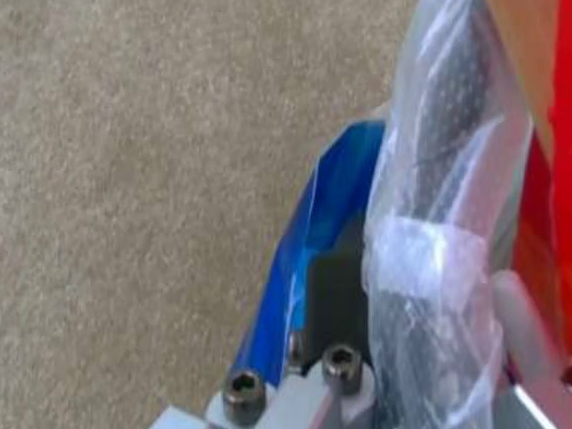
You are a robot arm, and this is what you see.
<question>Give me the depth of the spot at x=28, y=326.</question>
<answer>0.371 m.</answer>
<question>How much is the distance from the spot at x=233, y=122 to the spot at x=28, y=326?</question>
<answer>0.200 m.</answer>
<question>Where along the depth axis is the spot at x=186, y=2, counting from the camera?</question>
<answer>0.471 m.</answer>
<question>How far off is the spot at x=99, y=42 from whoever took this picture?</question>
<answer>0.447 m.</answer>
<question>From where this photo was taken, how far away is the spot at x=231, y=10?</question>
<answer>0.475 m.</answer>
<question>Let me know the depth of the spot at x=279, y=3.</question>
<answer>0.484 m.</answer>
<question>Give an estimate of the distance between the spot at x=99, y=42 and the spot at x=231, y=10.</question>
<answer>0.119 m.</answer>
